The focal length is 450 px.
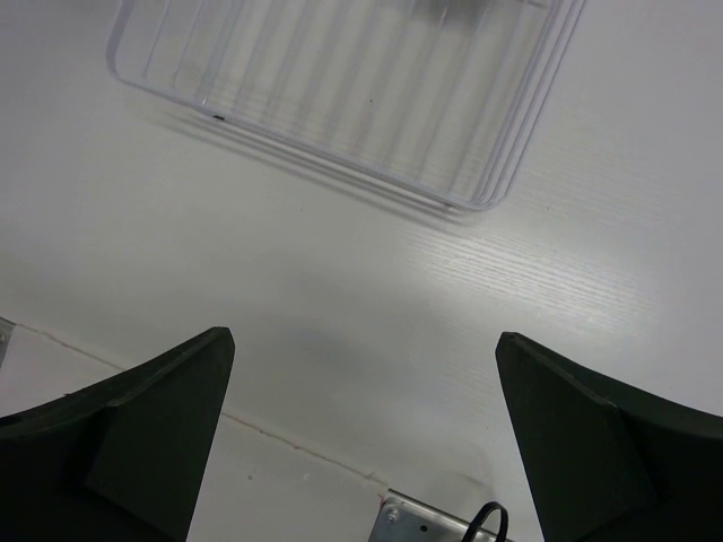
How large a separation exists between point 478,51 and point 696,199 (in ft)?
0.738

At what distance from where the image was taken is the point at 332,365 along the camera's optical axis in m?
0.408

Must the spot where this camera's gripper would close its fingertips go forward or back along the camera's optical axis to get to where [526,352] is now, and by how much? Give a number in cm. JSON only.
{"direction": "back", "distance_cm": 2.6}

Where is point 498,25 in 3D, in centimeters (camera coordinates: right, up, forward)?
(11.5, 22.3, 39.1)

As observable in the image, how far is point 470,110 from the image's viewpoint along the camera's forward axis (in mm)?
394

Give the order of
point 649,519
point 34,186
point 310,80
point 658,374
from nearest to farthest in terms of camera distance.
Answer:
1. point 649,519
2. point 658,374
3. point 310,80
4. point 34,186

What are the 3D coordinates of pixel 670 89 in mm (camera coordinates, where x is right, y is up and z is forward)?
(255, 158, 372)

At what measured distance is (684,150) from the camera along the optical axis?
37.1cm

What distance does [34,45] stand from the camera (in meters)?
0.448

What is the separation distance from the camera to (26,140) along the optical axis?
17.80 inches

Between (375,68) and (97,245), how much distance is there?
322 mm

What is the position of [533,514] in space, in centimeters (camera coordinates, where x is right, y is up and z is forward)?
(14.3, -20.8, 38.5)

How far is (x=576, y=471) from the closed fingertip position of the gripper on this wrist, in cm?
7.5

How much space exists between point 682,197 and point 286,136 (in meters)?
0.351

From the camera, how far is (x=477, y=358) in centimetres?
39.2

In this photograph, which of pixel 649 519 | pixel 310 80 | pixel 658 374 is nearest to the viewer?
pixel 649 519

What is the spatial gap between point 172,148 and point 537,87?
0.344 meters

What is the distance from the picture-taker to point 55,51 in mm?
447

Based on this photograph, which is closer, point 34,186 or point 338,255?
point 338,255

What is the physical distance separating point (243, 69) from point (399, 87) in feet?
0.495

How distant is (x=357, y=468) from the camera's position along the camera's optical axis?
40.5 cm

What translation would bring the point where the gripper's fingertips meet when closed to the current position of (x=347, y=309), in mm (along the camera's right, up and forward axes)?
(-18, -9, 258)

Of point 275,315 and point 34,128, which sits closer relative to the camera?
point 275,315

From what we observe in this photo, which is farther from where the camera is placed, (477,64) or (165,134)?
(165,134)

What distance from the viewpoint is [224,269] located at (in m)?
0.422

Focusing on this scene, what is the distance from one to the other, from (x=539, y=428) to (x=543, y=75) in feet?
1.191

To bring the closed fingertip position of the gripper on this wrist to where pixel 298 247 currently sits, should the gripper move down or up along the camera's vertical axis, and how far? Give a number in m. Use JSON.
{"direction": "up", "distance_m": 0.048}
